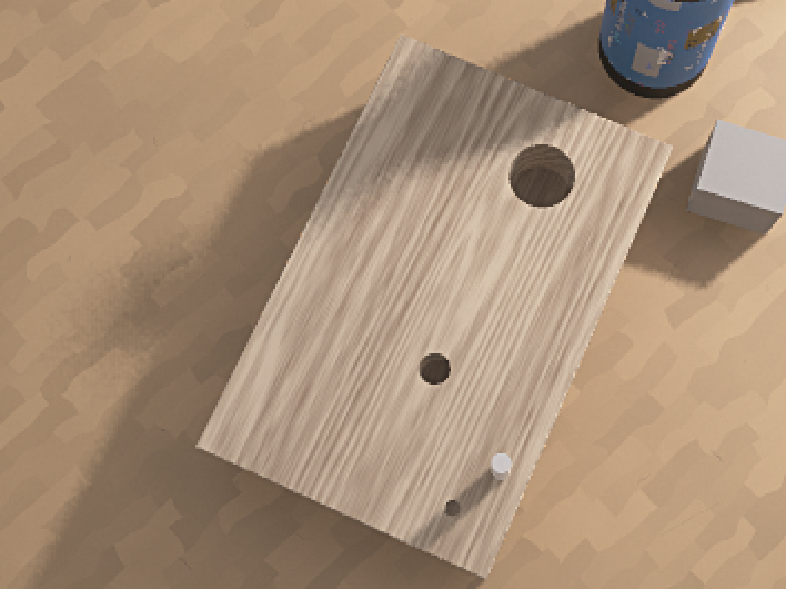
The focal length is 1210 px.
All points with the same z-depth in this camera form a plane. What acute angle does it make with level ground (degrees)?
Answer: 13
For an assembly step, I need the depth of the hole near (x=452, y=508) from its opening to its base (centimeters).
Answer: 0.5
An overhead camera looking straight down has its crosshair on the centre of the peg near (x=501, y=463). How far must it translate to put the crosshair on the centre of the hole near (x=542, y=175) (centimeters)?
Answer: 13.5
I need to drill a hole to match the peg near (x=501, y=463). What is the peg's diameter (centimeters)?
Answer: 0.8
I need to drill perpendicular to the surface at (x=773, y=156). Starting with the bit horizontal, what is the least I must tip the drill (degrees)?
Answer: 90
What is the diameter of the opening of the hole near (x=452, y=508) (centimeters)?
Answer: 0.7
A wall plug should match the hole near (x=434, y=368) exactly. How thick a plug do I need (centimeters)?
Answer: 1.4
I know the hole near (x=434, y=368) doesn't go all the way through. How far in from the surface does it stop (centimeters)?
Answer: 1.8
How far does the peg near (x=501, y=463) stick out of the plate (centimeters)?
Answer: 4.0
